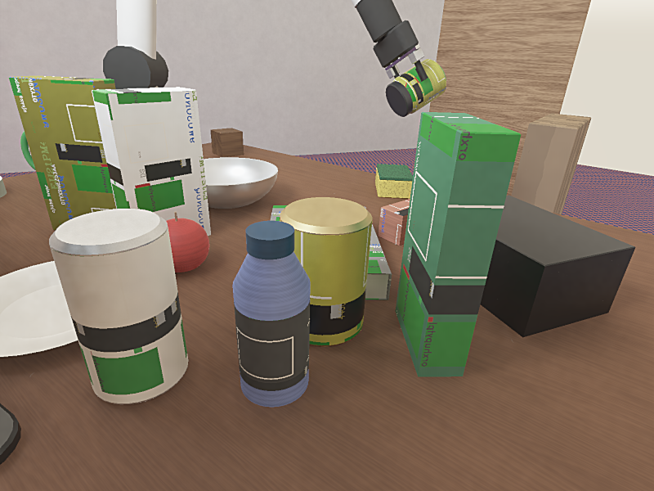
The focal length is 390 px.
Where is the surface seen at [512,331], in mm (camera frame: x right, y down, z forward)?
(170, 78, 362)

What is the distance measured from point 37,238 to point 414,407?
499mm

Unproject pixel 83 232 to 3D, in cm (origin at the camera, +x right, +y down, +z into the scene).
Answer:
(-14.4, -0.8, 23.4)

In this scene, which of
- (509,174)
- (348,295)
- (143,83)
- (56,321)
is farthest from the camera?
(143,83)

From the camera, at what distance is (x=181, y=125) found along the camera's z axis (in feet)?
1.474

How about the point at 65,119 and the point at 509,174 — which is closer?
the point at 509,174

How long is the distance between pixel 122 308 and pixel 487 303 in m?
0.319

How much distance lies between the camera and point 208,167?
68.8cm

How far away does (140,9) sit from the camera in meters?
0.682

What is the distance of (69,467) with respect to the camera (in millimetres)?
231

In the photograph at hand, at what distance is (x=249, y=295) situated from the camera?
0.787 feet

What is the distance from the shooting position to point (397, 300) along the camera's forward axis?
373 mm

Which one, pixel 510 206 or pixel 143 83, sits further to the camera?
pixel 143 83

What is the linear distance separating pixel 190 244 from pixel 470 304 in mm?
279

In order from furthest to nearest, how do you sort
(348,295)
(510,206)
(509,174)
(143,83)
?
(143,83) → (510,206) → (348,295) → (509,174)

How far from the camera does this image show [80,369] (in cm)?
30.1

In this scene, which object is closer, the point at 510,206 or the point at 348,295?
the point at 348,295

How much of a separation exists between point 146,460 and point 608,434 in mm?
298

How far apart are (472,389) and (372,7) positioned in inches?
26.20

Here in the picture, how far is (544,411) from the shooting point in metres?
0.280

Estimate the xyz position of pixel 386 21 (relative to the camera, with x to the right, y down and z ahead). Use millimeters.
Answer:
(106, -399, 704)

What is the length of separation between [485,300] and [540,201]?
136.6cm

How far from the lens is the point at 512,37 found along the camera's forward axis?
181.7 cm
